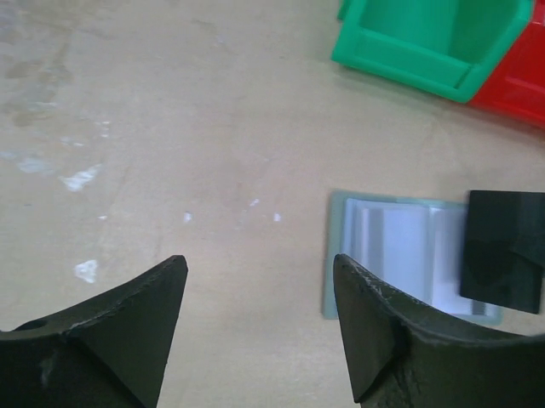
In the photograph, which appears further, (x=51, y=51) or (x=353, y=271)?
(x=51, y=51)

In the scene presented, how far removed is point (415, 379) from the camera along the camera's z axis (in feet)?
0.21

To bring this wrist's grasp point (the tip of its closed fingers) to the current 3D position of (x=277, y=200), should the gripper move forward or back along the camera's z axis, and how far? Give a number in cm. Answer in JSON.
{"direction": "forward", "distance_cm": 12.4}

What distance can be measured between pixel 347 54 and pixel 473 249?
18.4 centimetres

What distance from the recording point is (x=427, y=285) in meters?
0.28

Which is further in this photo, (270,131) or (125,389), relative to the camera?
(270,131)

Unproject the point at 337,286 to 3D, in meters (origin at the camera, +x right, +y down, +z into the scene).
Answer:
(0.026, 0.033, 0.140)

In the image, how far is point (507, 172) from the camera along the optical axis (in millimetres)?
301

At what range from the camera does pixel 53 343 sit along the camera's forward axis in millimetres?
58

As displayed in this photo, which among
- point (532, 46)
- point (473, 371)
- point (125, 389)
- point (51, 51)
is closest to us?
point (473, 371)

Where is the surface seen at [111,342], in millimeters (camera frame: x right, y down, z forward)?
(-40, 33, 79)

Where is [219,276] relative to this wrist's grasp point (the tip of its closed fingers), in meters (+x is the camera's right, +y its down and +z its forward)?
(-0.037, 0.030, 0.114)

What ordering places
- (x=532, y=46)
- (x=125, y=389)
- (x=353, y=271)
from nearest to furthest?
(x=125, y=389), (x=353, y=271), (x=532, y=46)

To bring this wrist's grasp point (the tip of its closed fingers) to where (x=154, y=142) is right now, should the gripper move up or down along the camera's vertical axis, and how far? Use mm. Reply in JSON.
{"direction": "up", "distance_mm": 76}

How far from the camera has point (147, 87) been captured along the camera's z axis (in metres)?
0.27

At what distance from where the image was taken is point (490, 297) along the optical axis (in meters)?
0.25

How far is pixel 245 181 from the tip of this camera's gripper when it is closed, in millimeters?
131

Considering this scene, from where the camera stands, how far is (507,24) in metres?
0.23

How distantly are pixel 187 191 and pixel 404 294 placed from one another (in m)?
0.20

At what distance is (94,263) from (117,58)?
16.5 centimetres

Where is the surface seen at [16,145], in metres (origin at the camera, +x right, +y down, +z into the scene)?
(-0.199, -0.047, 0.250)

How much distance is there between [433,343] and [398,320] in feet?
0.06

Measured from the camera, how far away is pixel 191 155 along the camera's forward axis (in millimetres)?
266

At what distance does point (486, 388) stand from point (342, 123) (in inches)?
10.10

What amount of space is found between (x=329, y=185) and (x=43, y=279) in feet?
0.77

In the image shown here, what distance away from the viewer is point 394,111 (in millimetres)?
291

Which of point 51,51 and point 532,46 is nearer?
point 532,46
